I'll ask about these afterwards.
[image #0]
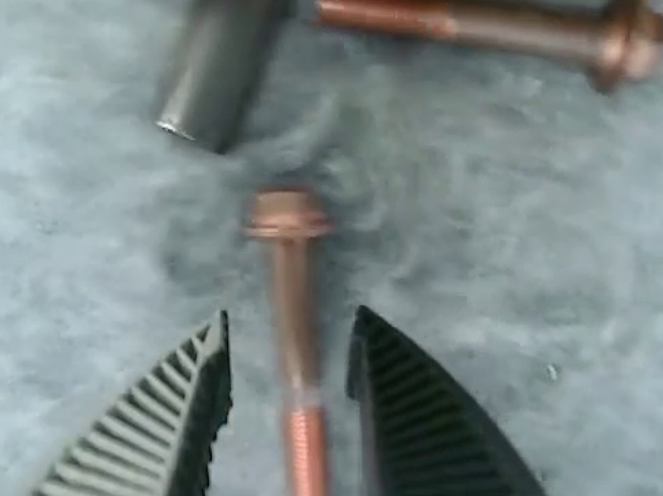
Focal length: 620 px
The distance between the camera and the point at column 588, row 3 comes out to 13.2 cm.
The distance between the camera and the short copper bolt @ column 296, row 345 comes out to 13.3 cm.
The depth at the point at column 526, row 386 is 14.9 cm.
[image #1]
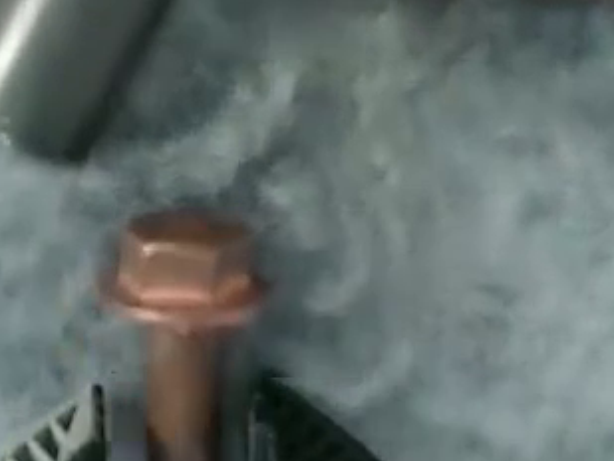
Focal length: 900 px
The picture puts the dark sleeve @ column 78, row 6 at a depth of 9.1 cm.
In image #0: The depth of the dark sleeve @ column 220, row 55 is 11.8 cm.
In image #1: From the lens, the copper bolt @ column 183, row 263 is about 10.4 cm away.
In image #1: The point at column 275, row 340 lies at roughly 11.6 cm from the camera.
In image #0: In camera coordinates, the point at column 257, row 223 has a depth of 12.6 cm.
